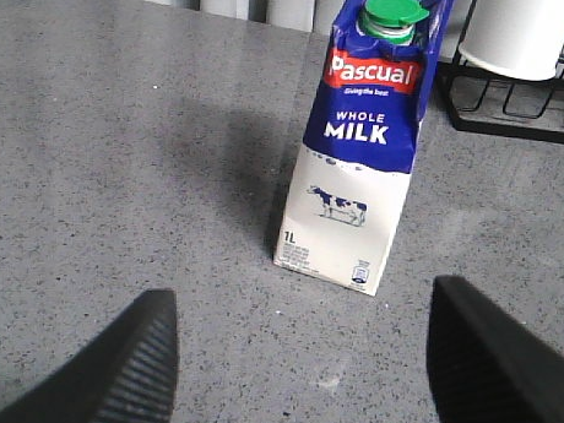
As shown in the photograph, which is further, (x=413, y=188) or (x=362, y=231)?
(x=413, y=188)

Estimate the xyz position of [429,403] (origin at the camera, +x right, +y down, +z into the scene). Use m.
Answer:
(0.088, 0.113, 0.361)

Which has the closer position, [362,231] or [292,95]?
[362,231]

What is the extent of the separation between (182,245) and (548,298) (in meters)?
0.272

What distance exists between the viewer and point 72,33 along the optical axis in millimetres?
648

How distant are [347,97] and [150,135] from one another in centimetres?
24.9

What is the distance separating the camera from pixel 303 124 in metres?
0.581

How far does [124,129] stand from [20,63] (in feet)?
0.475

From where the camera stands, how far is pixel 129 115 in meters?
0.547

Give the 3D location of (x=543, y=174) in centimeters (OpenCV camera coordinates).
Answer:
(25.6, -3.6, 57.4)

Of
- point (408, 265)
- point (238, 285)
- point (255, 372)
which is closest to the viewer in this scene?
point (255, 372)

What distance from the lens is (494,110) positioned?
2.136ft

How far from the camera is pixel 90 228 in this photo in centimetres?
43.3

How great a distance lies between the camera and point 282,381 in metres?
0.360

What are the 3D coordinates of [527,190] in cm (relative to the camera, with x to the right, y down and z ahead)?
(23.0, -1.9, 55.1)

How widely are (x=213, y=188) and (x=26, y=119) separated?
0.174 m

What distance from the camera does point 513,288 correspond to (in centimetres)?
44.8

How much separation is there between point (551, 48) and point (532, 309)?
0.844 ft

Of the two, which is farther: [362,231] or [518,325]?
[362,231]

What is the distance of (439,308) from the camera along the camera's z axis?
108 mm

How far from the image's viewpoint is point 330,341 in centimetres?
38.6

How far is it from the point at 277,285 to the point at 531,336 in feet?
1.081

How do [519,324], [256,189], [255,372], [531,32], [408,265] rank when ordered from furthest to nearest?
[531,32] → [256,189] → [408,265] → [255,372] → [519,324]
